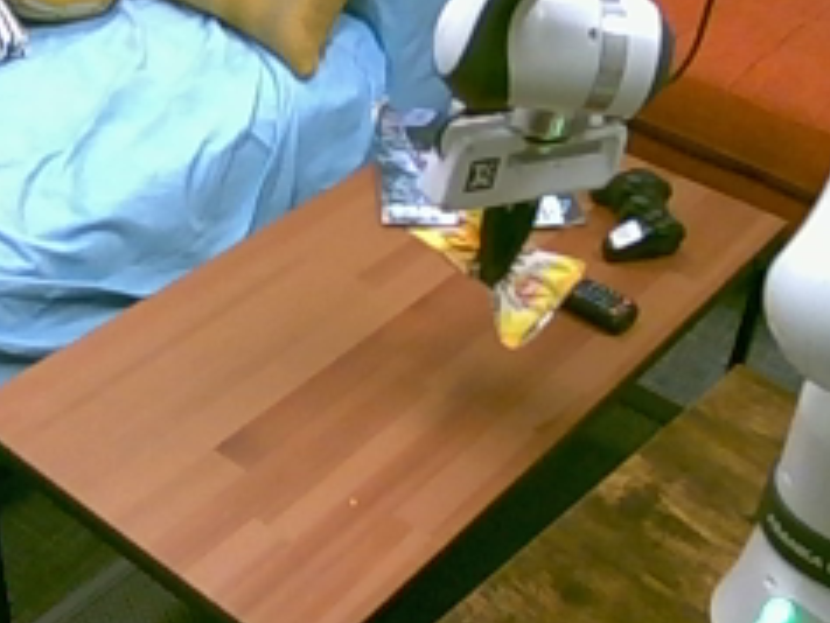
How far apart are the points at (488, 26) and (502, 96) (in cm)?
6.1
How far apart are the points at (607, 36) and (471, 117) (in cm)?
16.1
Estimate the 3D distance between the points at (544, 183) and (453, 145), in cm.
11.9
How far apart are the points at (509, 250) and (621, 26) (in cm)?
28.8
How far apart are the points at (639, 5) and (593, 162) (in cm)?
22.8
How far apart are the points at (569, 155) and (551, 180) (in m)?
0.026
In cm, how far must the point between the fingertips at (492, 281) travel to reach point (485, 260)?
2.6
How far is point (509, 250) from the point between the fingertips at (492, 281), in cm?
4.2
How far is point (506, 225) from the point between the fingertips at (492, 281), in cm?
7.0
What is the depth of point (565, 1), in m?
1.033
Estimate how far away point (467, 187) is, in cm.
118.1
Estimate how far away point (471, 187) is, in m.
1.183
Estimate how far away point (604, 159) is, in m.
1.248
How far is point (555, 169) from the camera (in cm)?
122.4
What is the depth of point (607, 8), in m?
1.034
